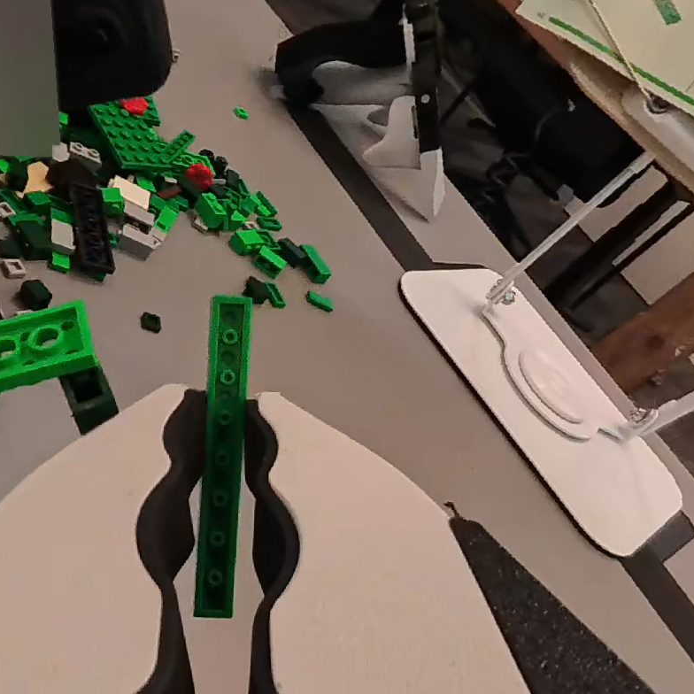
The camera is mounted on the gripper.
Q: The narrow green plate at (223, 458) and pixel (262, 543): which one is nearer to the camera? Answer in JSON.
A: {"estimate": "pixel (262, 543)"}
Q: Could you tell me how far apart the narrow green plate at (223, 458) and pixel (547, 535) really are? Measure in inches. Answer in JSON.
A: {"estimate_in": 12.4}
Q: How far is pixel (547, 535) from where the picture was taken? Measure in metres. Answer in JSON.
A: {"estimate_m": 0.407}
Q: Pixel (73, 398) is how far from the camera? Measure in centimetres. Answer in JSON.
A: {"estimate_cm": 12.1}
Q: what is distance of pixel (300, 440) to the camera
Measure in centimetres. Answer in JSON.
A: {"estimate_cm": 11.1}
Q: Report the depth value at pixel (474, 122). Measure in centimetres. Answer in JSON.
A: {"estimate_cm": 400.6}
